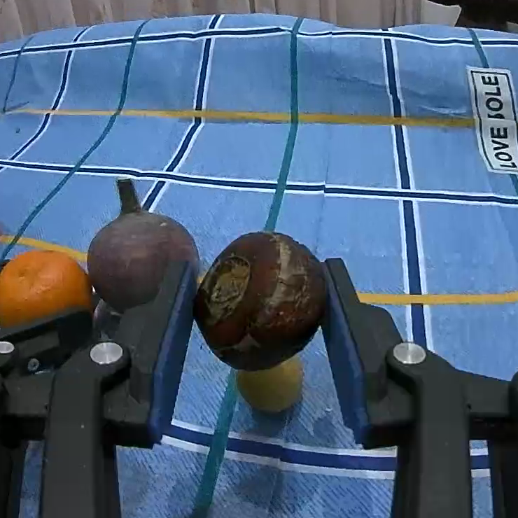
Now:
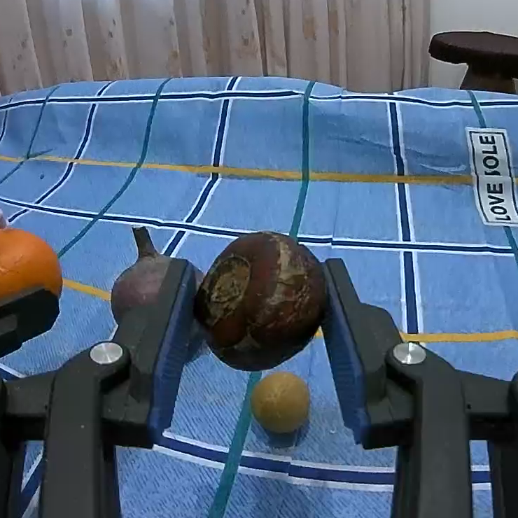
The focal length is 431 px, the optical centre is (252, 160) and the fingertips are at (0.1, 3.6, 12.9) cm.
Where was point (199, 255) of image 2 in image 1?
[180, 208]
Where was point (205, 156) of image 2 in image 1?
[187, 99]
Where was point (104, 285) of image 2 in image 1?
[80, 246]
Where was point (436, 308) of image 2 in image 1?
[440, 265]
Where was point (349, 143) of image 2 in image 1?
[341, 82]
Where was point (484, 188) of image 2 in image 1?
[488, 132]
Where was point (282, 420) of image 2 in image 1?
[273, 399]
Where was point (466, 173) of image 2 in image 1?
[468, 115]
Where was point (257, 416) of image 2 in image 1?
[245, 394]
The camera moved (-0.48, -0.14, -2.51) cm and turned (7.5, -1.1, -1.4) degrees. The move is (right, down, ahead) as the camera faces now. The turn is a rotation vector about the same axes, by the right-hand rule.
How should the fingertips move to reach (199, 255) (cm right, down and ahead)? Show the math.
Same point in image 1: (180, 208)
Lens distortion: small
Corrected for the turn = (180, 208) rotated by (-7.5, 1.1, 1.4) degrees = (185, 264)
Parallax in x = 185 - 199 = -14 px
Pixels from centre = 185 - 252 = -67 px
Depth = (focal length * move right - pixels from centre * move ahead) / parallax = (431 * (-0.48) - (-67) * (-2.51)) / (-14) = (-206.88 - 168.17) / (-14) = -375.05 / (-14) = 26.8 cm
Right of the camera = (x - centre x) * depth / focal length = (199 - 252) * 26.8 / 431 = -3.3 cm
Down from the camera = (y - centre y) * depth / focal length = (255 - 160) * 26.8 / 431 = 5.9 cm
From the fingertips = (right, down, depth) - fingertips = (-3.3, 5.9, 26.8) - (0.1, 3.6, 12.9) = (-3.4, 2.3, 13.9) cm
Between the fingers? no
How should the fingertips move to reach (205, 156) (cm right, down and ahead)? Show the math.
Same point in image 1: (187, 99)
Lens distortion: small
Corrected for the turn = (187, 99) rotated by (-7.5, 1.1, 1.4) degrees = (197, 154)
Parallax in x = 197 - 205 = -8 px, too small to triangulate
Estimated depth ~ 38.2 cm
Right of the camera = (x - centre x) * depth / focal length = (205 - 252) * 38.2 / 431 = -4.2 cm
Down from the camera = (y - centre y) * depth / focal length = (156 - 160) * 38.2 / 431 = -0.4 cm
From the fingertips = (right, down, depth) - fingertips = (-4.2, -0.4, 38.2) - (0.1, 3.6, 12.9) = (-4.3, -4.0, 25.3) cm
Between the fingers? no
